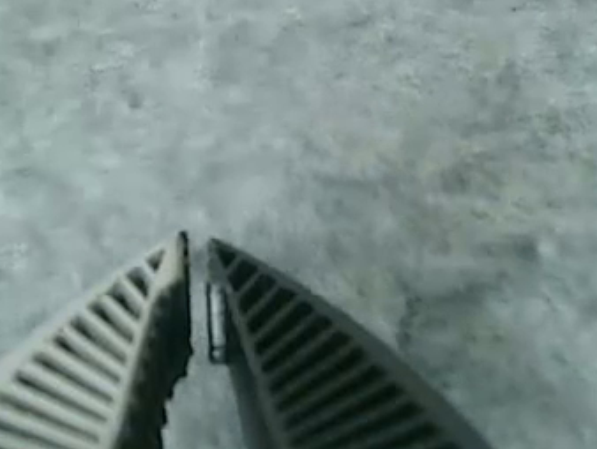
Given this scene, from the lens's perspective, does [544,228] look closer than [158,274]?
No

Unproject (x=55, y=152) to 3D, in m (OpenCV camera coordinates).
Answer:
(-0.055, -0.016, 0.177)

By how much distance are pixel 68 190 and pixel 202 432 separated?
59mm

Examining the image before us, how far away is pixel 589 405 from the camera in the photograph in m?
0.169

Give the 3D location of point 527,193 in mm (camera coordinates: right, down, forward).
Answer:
(53, -7, 186)

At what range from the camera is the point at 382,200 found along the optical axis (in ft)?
0.595

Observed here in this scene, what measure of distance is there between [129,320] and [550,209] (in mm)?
114

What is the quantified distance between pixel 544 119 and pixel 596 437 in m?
0.074

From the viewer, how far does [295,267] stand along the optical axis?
17.3cm

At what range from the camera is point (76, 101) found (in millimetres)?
183

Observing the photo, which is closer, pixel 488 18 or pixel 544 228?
pixel 544 228

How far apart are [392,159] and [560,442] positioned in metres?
0.069

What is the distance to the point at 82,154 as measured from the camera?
17.8cm

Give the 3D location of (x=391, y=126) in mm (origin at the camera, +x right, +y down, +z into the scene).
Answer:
(22, -23, 189)

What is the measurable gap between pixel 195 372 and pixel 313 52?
0.083 meters

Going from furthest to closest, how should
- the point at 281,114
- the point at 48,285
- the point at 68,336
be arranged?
the point at 281,114 → the point at 48,285 → the point at 68,336

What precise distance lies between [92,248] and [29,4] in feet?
0.219

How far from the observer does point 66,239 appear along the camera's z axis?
17.0 cm

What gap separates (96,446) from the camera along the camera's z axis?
0.285ft

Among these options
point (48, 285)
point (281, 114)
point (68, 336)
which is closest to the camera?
point (68, 336)

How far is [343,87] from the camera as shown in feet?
0.630

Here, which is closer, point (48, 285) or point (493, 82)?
point (48, 285)

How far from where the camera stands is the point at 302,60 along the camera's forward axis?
194 mm
